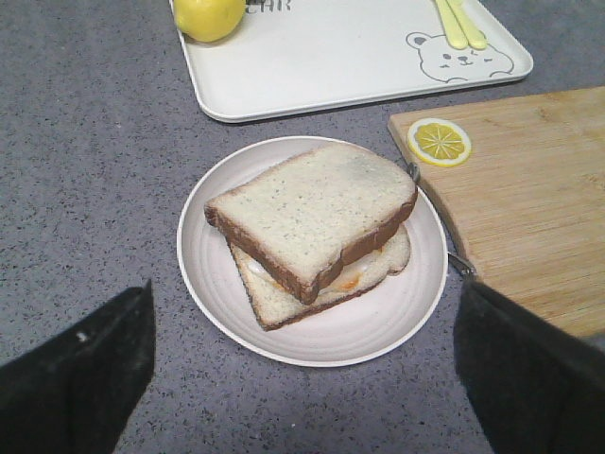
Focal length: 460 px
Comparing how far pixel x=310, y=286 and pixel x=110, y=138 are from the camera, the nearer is pixel x=310, y=286.
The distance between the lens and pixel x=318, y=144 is 39.9 cm.
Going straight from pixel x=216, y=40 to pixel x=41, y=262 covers 29.1 cm.
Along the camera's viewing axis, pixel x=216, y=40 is 50.2 cm out.
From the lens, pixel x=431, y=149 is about 41.9 cm away.
